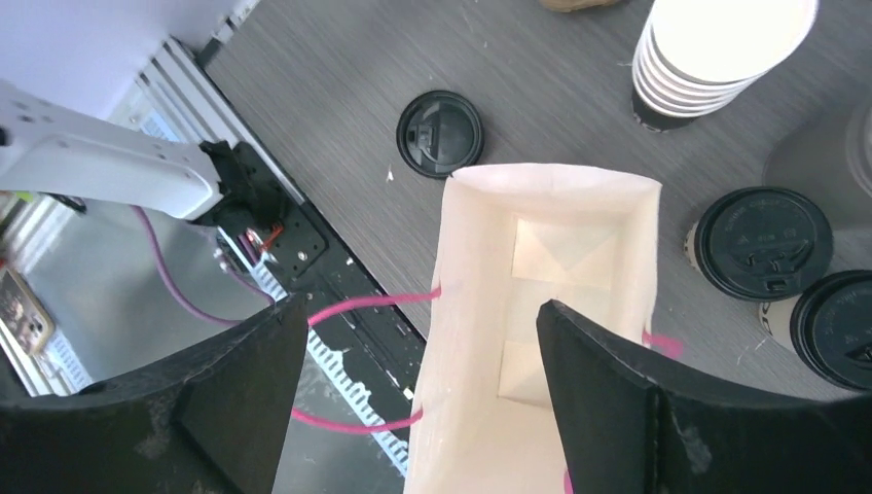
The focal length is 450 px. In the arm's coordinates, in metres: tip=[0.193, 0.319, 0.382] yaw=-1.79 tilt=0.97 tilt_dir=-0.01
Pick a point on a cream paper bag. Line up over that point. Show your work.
Cream paper bag: at (549, 231)
Going straight down, the gripper lands at: (521, 289)
Gap right in the picture ≈ 0.032 m
Gap up in the picture ≈ 0.064 m
Picture right, in the arm's axes = (cos(yaw), sin(yaw)) = (cos(-1.79), sin(-1.79)) = (-0.217, -0.976)
Picture up, in the arm's axes = (-sin(yaw), cos(yaw)) = (0.976, -0.217)
Move = gap right * picture right + gap up * picture up = 0.032 * (-0.217, -0.976) + 0.064 * (0.976, -0.217) = (0.056, -0.045) m
Goal = tip + move = (0.193, 0.319) + (0.056, -0.045) = (0.249, 0.274) m
Length of the move = sqrt(0.056^2 + (-0.045)^2) = 0.072 m
Lined up before moving (within 0.02 m)? 0.072 >= 0.02, so no
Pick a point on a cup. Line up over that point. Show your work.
Cup: at (758, 241)
Going straight down, the gripper lands at: (521, 289)
Gap right in the picture ≈ 0.190 m
Gap up in the picture ≈ 0.038 m
Picture right, in the arm's axes = (cos(yaw), sin(yaw)) = (cos(-1.79), sin(-1.79)) = (-0.217, -0.976)
Picture up, in the arm's axes = (-sin(yaw), cos(yaw)) = (0.976, -0.217)
Move = gap right * picture right + gap up * picture up = 0.190 * (-0.217, -0.976) + 0.038 * (0.976, -0.217) = (-0.004, -0.194) m
Goal = tip + move = (0.193, 0.319) + (-0.004, -0.194) = (0.189, 0.125) m
Length of the move = sqrt((-0.004)^2 + (-0.194)^2) = 0.194 m
Lined up before moving (within 0.02 m)? 0.194 >= 0.02, so no
